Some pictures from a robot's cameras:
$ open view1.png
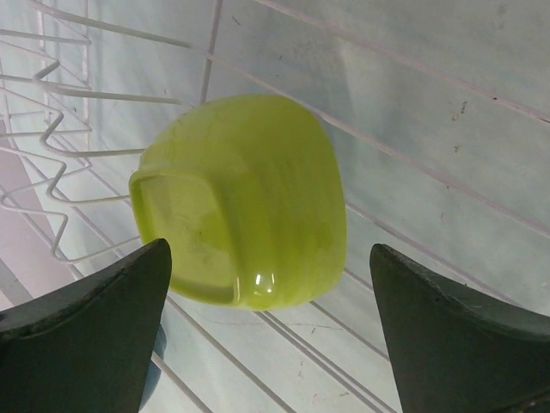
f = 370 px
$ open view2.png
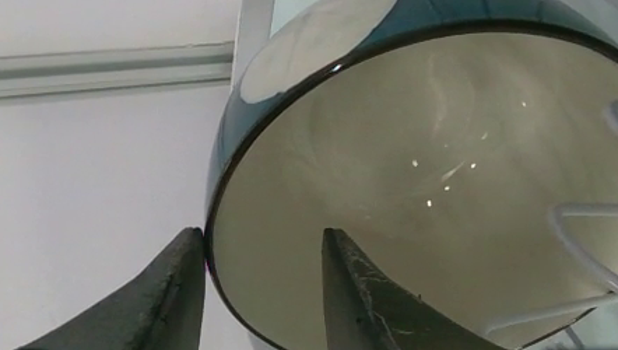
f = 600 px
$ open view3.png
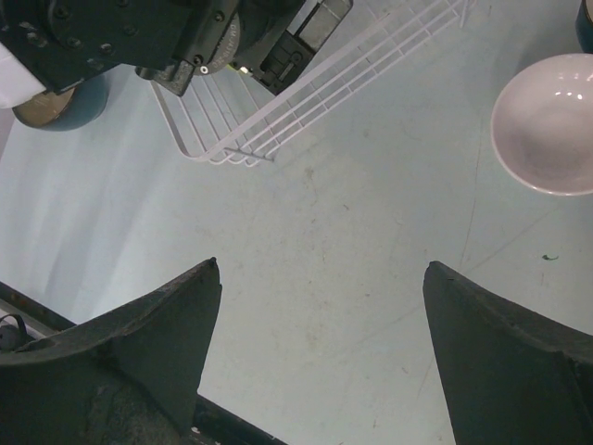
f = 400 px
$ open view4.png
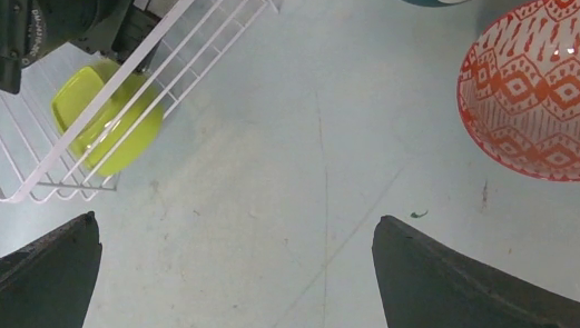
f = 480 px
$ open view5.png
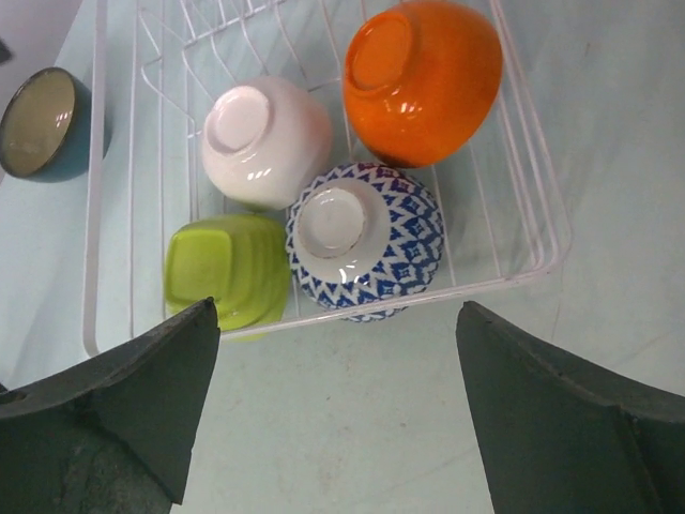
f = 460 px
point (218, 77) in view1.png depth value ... 210 mm
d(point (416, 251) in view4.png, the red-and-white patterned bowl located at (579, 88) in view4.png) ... 273 mm
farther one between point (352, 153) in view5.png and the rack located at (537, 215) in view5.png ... point (352, 153) in view5.png
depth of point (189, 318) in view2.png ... 90 mm
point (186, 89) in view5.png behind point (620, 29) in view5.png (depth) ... 163 mm
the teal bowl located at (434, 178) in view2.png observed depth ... 164 mm
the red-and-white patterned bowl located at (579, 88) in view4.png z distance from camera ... 328 mm
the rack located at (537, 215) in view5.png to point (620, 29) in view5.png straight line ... 145 mm
